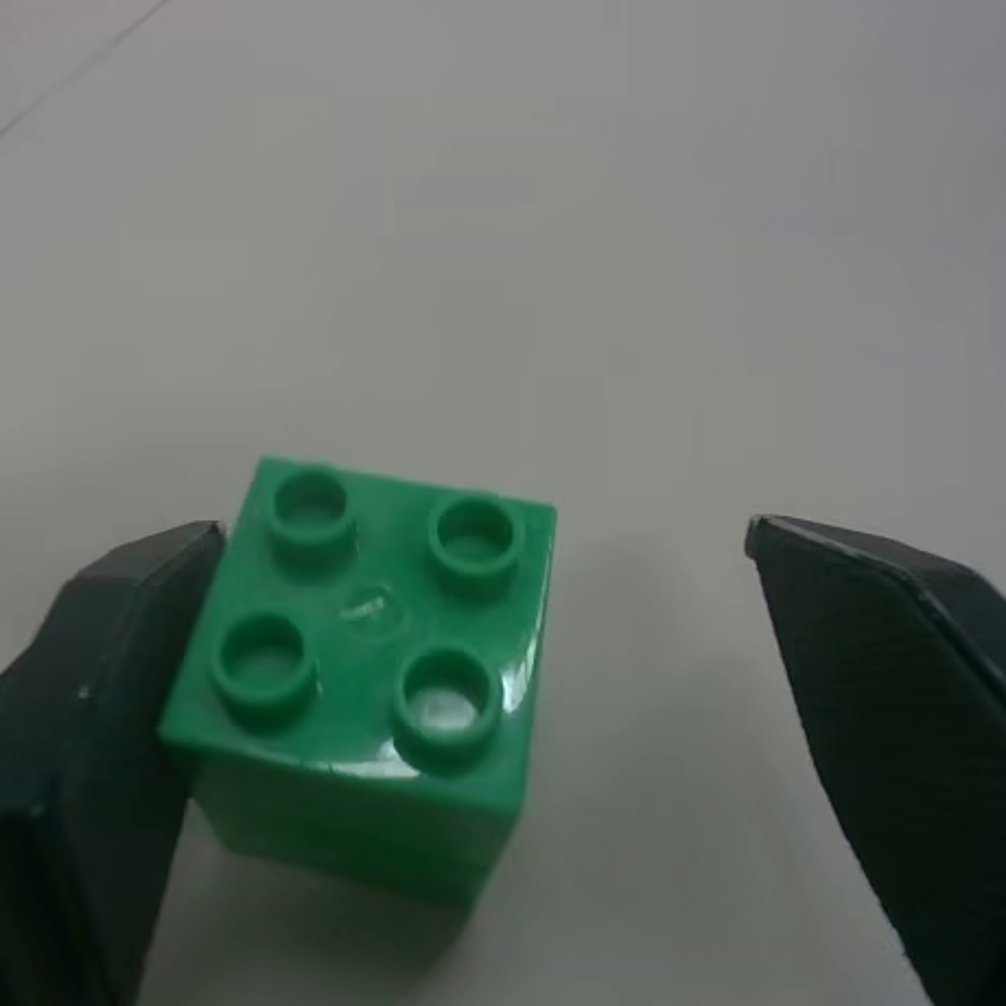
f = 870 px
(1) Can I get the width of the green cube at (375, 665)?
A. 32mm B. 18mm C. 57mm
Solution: A
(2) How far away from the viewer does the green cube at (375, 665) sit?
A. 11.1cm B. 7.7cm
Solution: B
